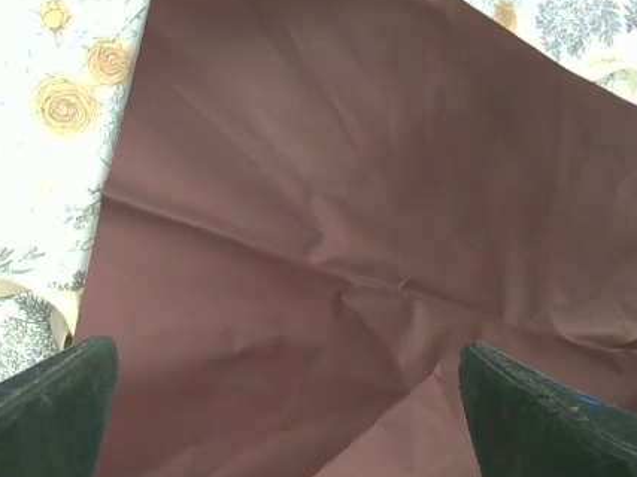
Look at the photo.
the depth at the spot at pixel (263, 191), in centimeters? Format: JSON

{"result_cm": 40.0}

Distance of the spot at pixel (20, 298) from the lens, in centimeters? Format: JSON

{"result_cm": 32.0}

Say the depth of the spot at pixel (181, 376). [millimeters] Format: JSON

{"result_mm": 344}

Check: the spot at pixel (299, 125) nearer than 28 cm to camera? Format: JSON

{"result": false}

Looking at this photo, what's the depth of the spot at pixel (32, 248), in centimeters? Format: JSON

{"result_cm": 32.5}

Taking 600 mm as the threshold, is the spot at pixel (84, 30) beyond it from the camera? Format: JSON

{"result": false}

